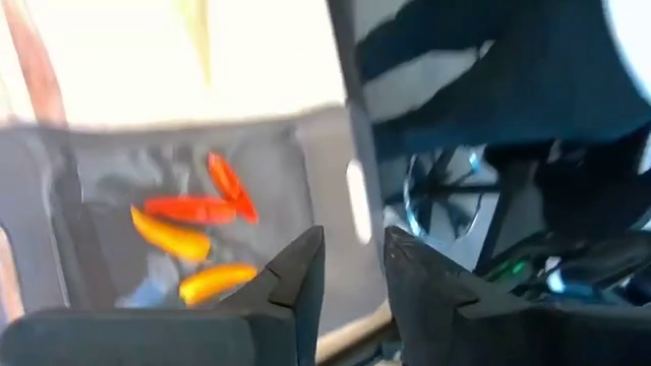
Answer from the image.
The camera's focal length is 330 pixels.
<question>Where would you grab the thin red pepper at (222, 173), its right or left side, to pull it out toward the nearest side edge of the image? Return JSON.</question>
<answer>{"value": "left"}</answer>
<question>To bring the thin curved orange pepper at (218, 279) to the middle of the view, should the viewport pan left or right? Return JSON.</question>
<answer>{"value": "left"}</answer>
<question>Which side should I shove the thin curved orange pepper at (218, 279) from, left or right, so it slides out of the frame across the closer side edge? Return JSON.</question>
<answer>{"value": "right"}</answer>
